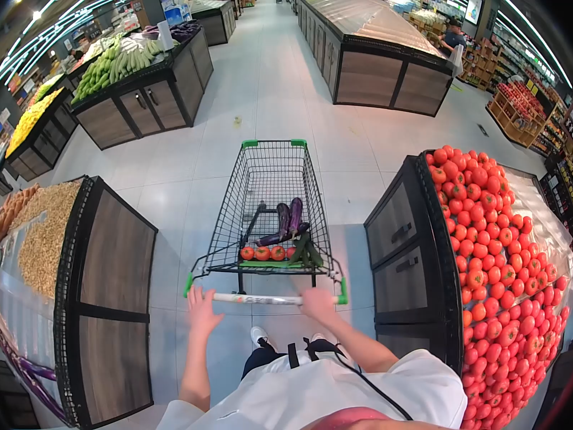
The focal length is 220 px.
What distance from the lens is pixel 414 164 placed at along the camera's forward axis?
93.3 cm

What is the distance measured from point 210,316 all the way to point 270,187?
0.893 m

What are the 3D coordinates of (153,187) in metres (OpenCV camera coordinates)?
(-1.323, -0.280, 1.915)

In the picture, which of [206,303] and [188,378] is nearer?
[188,378]

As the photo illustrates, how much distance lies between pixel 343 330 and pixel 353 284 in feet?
3.377

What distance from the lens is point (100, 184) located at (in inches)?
39.11

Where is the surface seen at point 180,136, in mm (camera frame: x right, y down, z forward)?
(-1146, -875, 2110)

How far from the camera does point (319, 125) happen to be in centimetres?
216.9

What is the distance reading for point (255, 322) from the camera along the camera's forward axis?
135.9cm

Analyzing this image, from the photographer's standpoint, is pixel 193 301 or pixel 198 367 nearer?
pixel 198 367

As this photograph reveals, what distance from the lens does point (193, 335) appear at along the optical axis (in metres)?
0.469

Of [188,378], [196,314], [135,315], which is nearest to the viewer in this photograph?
[188,378]

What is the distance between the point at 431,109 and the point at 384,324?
8.030 ft

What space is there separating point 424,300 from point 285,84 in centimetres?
260.5

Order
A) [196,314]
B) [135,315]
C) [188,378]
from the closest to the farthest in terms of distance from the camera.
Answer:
[188,378]
[196,314]
[135,315]

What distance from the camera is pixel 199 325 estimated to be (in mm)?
494

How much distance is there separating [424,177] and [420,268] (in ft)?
1.389

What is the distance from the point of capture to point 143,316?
4.106ft

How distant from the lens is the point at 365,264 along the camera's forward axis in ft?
4.950

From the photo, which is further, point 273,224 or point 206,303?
point 273,224

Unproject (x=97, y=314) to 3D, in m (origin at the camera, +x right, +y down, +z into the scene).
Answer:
(-1.070, 0.569, 0.809)

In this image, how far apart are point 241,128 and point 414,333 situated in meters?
2.238

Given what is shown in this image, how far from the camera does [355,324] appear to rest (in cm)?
137.5
